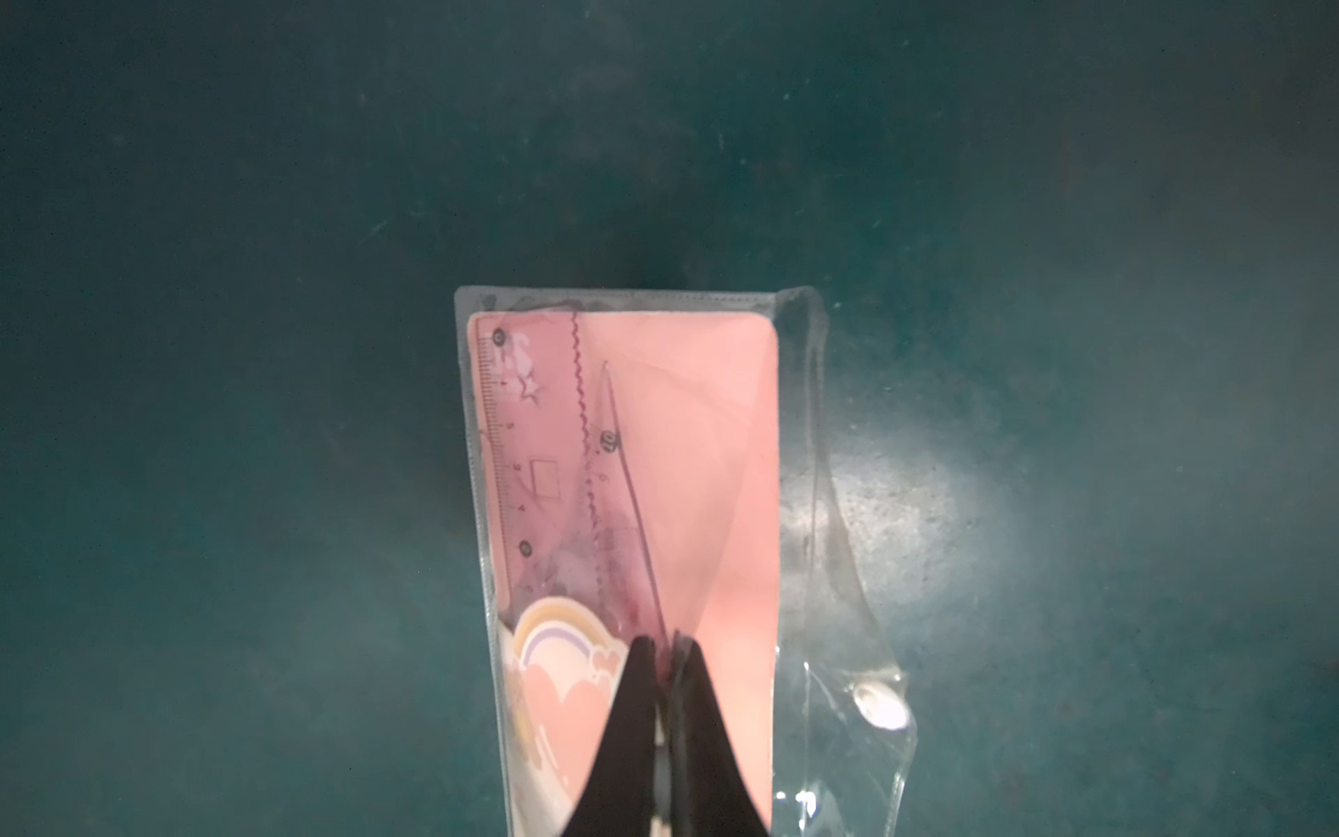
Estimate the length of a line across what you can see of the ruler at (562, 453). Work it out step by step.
Real span ≈ 6.4 cm
Edges: (544, 310), (581, 603)
Span in pixels = √((581 - 544)² + (603 - 310)²) = 295 px
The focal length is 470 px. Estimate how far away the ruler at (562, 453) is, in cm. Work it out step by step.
Depth = focal length · real span / span in pixels = 470 · 6.4 / 295 = 10.2 cm
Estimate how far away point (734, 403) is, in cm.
10.5
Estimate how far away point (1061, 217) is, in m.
0.115
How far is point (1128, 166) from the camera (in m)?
0.113
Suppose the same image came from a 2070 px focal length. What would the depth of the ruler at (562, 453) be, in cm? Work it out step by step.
Depth = focal length · real span / span in pixels = 2070 · 6.4 / 295 = 44.9 cm
